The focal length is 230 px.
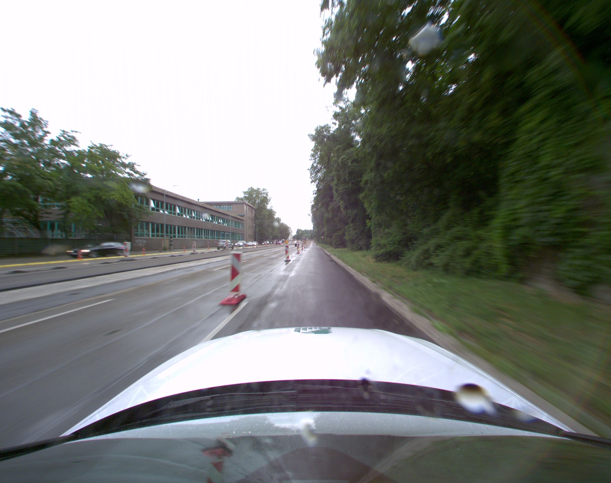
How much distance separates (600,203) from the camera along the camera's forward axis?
4.37m

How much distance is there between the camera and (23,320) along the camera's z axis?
4.40 metres

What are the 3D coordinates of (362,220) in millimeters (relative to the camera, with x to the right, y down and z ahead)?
(5091, -1852, 21948)

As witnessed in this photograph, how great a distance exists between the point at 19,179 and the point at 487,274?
108 feet

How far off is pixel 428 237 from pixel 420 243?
42cm

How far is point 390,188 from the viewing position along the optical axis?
1134 cm

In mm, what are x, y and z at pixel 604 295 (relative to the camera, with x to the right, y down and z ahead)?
(5799, 1071, 4503)

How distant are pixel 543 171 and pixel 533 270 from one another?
243 centimetres

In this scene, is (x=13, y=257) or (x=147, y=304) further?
(x=13, y=257)

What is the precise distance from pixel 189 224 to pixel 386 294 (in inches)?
2025

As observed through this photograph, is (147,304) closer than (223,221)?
Yes

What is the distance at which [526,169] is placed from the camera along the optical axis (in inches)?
222

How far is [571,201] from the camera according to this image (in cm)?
481

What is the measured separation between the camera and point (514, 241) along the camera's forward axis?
20.1 ft

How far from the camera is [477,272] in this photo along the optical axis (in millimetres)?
7439

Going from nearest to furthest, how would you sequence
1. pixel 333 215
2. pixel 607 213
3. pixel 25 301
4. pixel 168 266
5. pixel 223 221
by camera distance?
pixel 607 213 < pixel 25 301 < pixel 168 266 < pixel 333 215 < pixel 223 221

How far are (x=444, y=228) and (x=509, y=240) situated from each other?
318 cm

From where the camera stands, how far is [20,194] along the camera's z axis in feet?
66.5

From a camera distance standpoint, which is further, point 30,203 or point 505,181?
point 30,203

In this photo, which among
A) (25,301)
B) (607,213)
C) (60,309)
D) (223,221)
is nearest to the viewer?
(607,213)

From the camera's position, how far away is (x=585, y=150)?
15.2 feet

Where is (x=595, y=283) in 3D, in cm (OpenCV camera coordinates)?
(576, 86, 461)

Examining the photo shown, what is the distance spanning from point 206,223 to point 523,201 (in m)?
59.7
